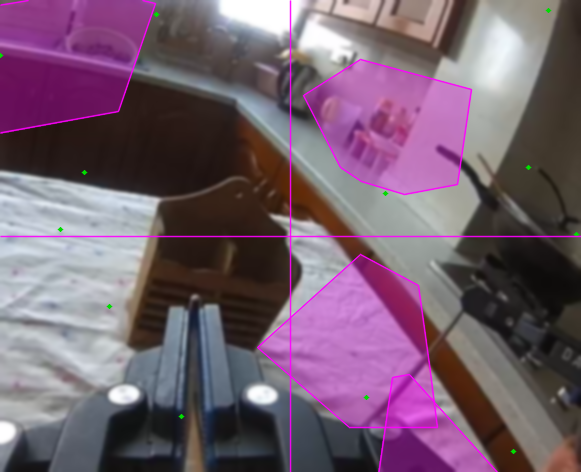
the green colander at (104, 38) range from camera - 143.1 centimeters
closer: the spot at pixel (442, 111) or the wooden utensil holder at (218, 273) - the wooden utensil holder at (218, 273)
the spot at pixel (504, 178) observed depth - 94.7 centimeters
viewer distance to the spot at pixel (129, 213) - 58.0 centimeters
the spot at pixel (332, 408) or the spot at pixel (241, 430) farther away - the spot at pixel (332, 408)
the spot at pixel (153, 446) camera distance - 6.5 centimeters
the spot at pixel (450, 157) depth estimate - 87.0 centimeters
